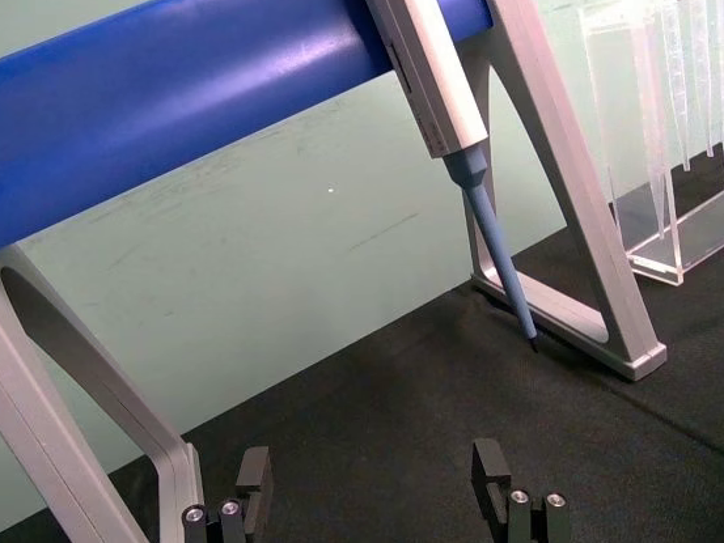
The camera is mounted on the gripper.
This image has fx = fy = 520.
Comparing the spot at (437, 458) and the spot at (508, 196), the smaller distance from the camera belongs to the spot at (437, 458).
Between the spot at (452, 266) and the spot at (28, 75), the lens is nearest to the spot at (28, 75).
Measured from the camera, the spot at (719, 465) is 24.0 cm away.
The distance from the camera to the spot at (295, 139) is 66.3 cm.
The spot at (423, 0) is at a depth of 21.1 cm.
